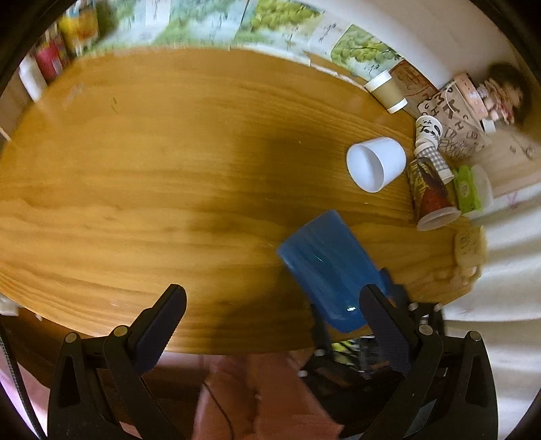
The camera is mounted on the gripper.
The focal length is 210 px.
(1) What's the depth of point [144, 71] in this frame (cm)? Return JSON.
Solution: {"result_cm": 20.7}
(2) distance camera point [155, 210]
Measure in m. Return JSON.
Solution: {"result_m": 0.187}
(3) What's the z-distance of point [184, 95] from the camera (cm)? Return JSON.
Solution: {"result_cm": 21.9}
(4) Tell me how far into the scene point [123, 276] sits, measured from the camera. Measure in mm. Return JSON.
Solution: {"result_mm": 165}
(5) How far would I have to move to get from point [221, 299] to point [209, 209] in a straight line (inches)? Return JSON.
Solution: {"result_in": 3.6}
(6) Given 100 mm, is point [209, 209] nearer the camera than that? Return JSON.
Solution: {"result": false}
